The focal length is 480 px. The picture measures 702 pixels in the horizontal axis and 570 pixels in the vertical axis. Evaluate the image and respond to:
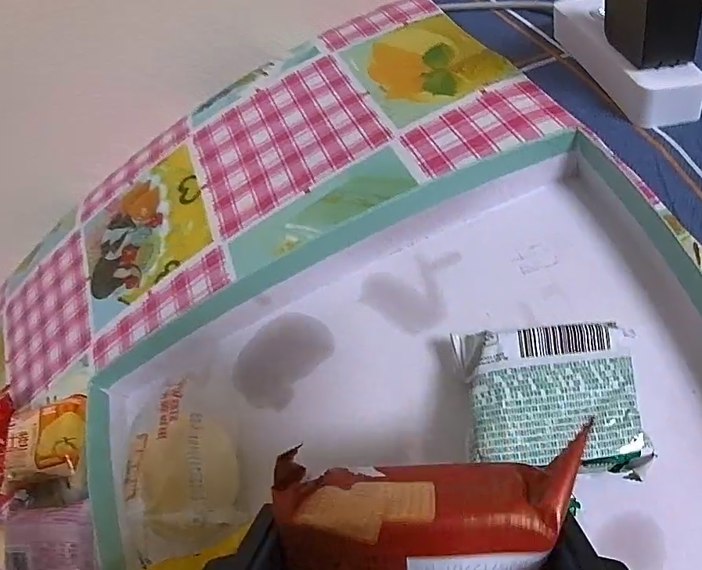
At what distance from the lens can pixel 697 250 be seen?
0.589 ft

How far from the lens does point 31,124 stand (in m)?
0.335

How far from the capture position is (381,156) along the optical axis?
0.918ft

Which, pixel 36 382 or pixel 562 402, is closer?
pixel 562 402

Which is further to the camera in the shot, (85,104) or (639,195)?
(85,104)

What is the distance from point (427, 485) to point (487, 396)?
2.40 inches

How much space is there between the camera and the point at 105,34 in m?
0.312

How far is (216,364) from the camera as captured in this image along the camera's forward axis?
245 mm

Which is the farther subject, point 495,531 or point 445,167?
point 445,167

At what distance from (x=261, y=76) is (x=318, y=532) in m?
0.358

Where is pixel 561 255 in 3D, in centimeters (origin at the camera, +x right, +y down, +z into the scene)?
(9.2, -1.6, 20.1)

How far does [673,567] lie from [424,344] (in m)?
0.138

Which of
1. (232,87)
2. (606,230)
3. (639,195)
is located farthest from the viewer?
(232,87)

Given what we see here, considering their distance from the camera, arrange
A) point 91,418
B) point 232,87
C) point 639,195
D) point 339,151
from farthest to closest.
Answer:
point 232,87 > point 339,151 > point 91,418 > point 639,195

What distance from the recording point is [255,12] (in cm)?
34.8

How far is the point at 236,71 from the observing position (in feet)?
1.249

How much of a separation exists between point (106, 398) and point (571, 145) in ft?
0.919

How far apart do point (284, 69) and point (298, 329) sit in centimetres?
23.2

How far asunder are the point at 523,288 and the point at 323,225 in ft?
0.389

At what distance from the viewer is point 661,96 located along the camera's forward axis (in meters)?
0.205

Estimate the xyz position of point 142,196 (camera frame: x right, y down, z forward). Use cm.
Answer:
(-16.4, -7.6, 35.4)

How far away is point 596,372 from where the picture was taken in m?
0.145

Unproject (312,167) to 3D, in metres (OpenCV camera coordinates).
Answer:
(-0.025, -0.075, 0.300)
